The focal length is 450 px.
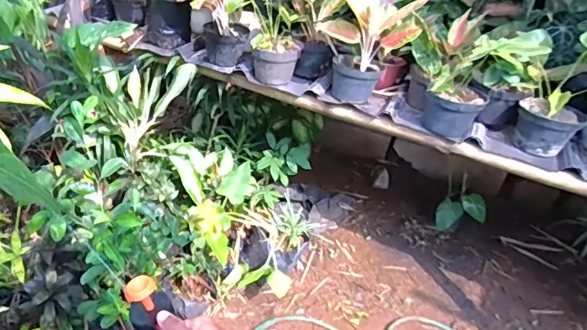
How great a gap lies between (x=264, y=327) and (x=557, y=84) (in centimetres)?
134.7

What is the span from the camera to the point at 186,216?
5.680ft

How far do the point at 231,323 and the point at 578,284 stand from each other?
1747 millimetres

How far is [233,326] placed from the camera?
5.937ft

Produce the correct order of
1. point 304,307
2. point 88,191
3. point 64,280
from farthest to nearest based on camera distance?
point 304,307, point 64,280, point 88,191

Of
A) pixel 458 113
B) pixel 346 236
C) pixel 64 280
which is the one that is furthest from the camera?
pixel 346 236

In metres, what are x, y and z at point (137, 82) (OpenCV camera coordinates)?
(-0.654, -0.343, 1.816)

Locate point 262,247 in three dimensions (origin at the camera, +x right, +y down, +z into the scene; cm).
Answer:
(-14.1, 34.7, 190.3)

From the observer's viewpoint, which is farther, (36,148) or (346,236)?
(346,236)

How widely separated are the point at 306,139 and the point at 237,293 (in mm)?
1018

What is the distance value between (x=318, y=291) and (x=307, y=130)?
90.4cm

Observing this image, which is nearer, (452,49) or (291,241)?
(452,49)

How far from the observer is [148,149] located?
192.6 centimetres

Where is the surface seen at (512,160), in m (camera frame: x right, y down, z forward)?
(0.670, -0.012, 1.568)

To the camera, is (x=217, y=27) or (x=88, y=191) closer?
(x=88, y=191)

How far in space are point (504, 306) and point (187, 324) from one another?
6.806ft

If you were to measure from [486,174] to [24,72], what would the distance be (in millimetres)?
2391

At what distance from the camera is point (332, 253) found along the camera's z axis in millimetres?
2237

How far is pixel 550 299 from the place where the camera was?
2.338 m

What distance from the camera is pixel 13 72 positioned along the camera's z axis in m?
1.549

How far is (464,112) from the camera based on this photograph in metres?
1.527

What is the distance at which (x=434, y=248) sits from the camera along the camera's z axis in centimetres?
246.1

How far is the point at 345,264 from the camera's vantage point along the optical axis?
2221mm
